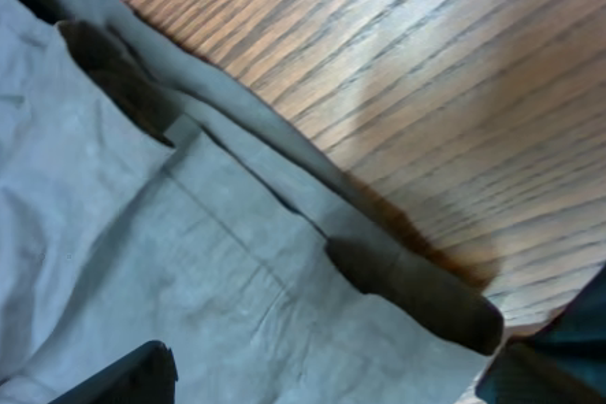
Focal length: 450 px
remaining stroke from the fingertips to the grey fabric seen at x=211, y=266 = 11.5 cm
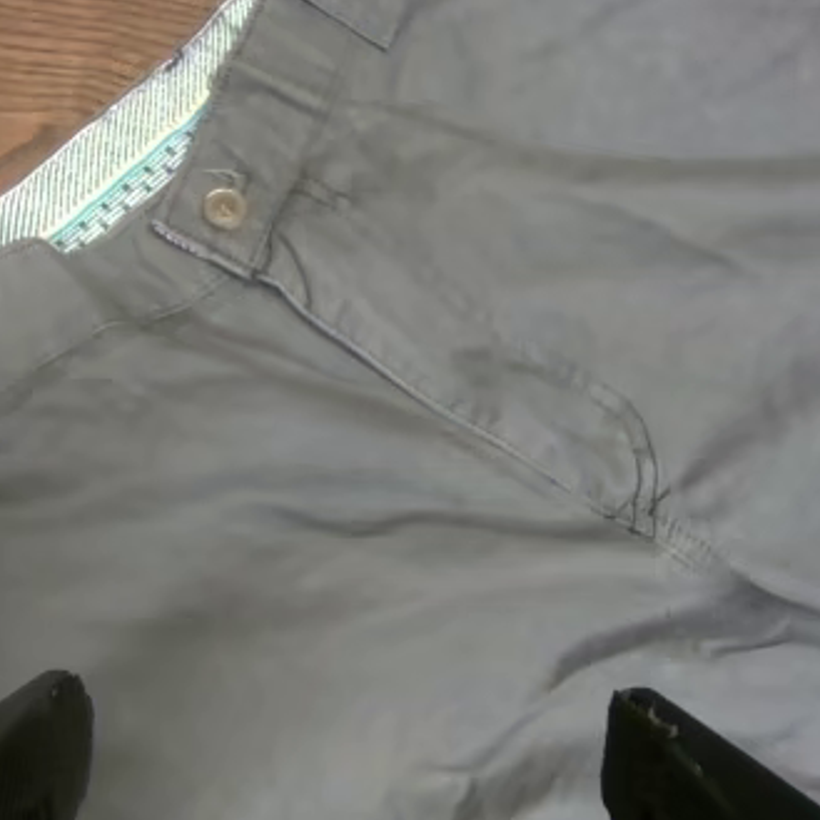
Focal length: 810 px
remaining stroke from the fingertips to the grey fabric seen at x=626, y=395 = 21.9 cm
